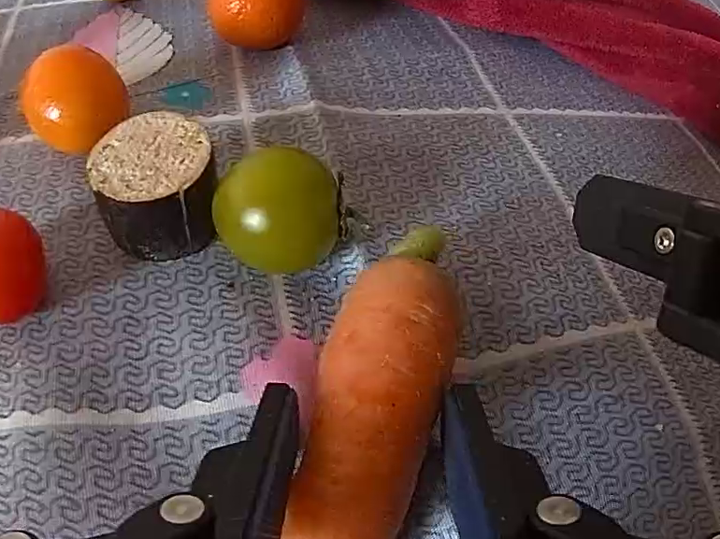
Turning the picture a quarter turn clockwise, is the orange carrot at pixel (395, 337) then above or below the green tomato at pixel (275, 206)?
Below

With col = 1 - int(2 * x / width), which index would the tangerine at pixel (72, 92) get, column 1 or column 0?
Column 1

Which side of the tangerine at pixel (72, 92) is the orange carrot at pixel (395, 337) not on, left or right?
Left

